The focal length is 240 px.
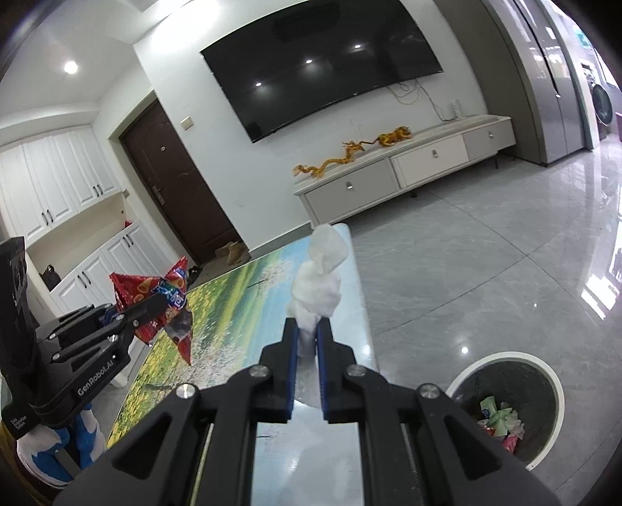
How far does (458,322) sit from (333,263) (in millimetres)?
762

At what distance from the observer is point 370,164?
1.328m

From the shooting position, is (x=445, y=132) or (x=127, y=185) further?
(x=127, y=185)

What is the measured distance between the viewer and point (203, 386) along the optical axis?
1.064 ft

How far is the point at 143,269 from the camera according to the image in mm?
1987

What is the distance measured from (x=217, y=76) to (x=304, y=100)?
0.635 meters

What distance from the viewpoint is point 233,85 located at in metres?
1.213

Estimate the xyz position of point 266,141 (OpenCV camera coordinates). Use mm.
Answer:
(-290, -836, 1494)

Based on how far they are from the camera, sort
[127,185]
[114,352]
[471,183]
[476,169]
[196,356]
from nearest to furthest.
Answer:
[114,352], [196,356], [471,183], [476,169], [127,185]

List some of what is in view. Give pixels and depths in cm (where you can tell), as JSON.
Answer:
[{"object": "bin", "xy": [559, 389]}, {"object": "wrapper", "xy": [170, 291], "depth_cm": 17.7}, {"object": "crumpled white tissue", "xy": [318, 280], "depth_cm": 12.1}]

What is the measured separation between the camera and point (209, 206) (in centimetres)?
232.2

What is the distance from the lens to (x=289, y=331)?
4.22 inches

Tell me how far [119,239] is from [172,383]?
2166mm

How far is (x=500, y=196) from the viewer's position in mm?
1033

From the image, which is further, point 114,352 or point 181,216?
point 181,216

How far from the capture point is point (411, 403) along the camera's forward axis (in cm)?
6.3

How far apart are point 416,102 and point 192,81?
1.656 meters

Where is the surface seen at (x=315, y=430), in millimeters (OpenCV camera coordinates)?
(8, 172, 200)
